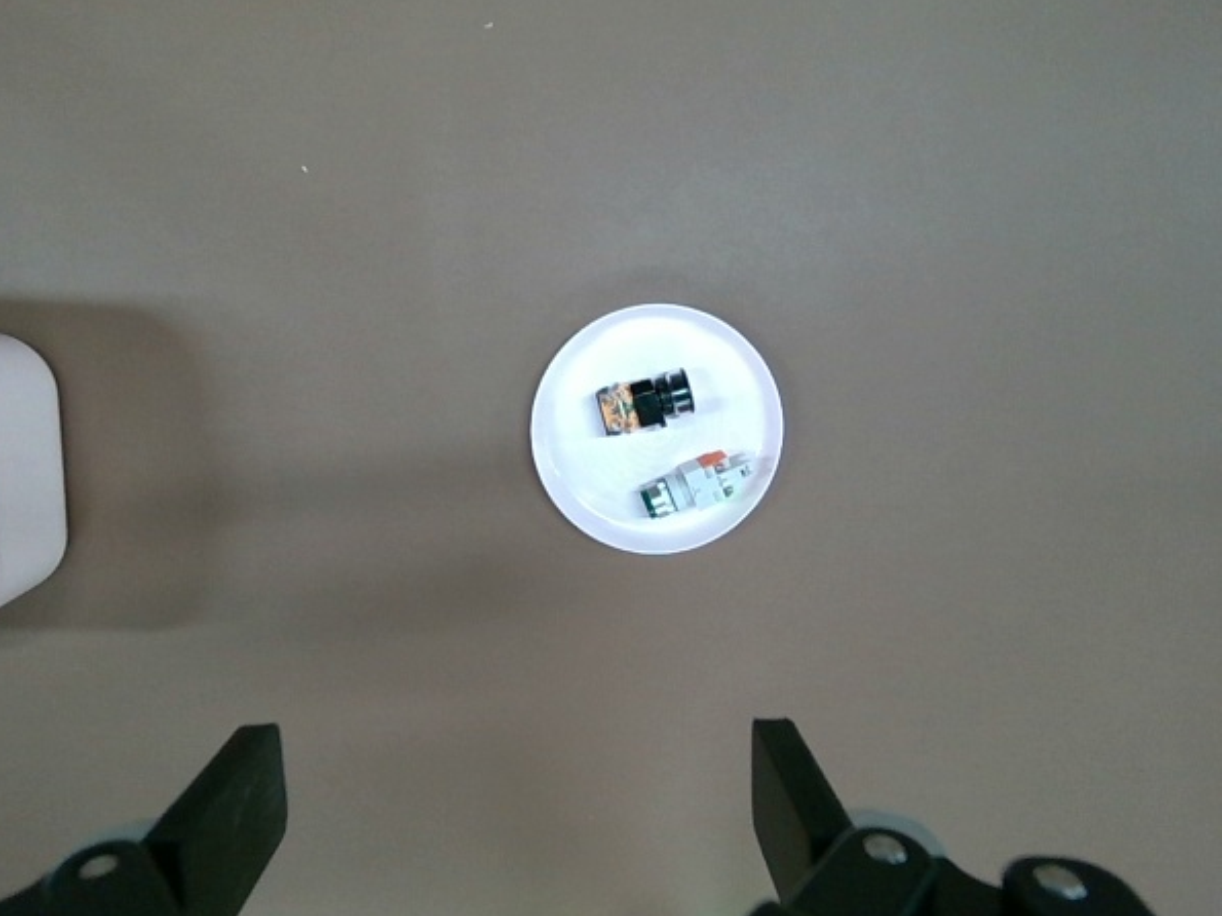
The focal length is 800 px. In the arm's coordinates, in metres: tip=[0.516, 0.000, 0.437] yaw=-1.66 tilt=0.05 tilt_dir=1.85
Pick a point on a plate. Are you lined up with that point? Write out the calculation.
Plate: pixel (594, 473)
Spot straight below the gripper: (574, 448)
Gap right in the image ≈ 0.015 m
Gap up in the image ≈ -0.020 m
Image right, in the arm's axes = (cos(yaw), sin(yaw)) = (cos(-1.66), sin(-1.66)) = (-0.089, -0.996)
Image up, in the arm's axes = (-sin(yaw), cos(yaw)) = (0.996, -0.089)
Move = gap right · image right + gap up · image up = 0.015 · (-0.089, -0.996) + (-0.020) · (0.996, -0.089) = (-0.021, -0.013) m
New position = tip + move = (0.516, 0.000) + (-0.021, -0.013) = (0.495, -0.013) m
Length of the move = √((-0.021)² + (-0.013)²) = 0.025 m
Lined up (within 0.02 m)? 0.025 ≥ 0.02, so no
